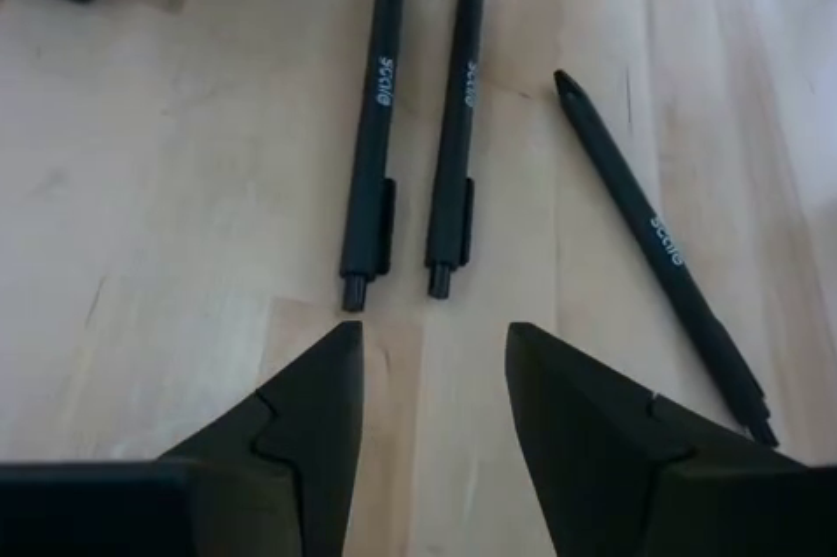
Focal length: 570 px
> The black pen at (710, 338), left or right of the fingertips, and how much?
Right 9.8 centimeters.
> how far is the black pen at (710, 338) in front of gripper along the direction its pointing
7.1 centimeters.
